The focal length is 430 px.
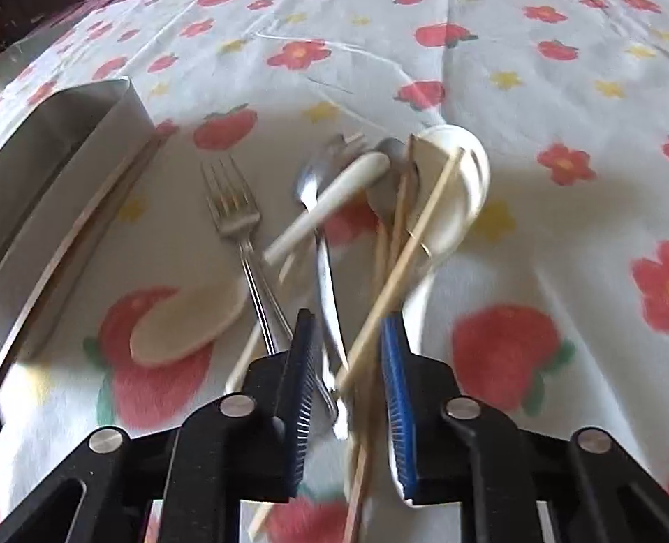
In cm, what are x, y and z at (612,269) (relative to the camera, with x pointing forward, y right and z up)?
(17.5, 13.2, -0.3)

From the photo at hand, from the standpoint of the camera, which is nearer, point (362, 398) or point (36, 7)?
point (362, 398)

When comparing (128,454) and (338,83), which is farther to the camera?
(338,83)

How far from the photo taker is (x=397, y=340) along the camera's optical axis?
0.11 meters

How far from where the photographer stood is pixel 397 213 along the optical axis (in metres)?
0.20

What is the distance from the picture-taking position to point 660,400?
13.7cm

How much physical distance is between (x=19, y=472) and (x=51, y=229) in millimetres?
140

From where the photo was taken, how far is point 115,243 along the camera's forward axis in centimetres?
24.6

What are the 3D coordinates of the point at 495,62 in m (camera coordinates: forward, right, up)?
(0.282, 0.123, 0.156)

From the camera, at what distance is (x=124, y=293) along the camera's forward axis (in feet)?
0.73

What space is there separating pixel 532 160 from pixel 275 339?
0.17m

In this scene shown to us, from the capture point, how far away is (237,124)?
29.1 cm

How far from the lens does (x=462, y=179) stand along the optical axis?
0.19 metres

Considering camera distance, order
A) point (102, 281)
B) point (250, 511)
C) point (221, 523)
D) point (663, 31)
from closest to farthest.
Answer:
point (221, 523), point (250, 511), point (102, 281), point (663, 31)

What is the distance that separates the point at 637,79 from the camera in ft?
0.81

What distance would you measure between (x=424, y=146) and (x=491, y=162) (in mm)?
47

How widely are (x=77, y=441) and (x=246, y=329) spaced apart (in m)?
0.11

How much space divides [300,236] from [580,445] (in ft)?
0.51

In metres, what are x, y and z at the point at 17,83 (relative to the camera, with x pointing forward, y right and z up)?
(0.508, -0.522, 0.284)

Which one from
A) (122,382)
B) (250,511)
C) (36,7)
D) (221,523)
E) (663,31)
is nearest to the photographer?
(221,523)

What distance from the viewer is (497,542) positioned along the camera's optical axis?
5.0 centimetres

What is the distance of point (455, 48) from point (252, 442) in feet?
1.07

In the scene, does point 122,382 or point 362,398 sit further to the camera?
point 122,382
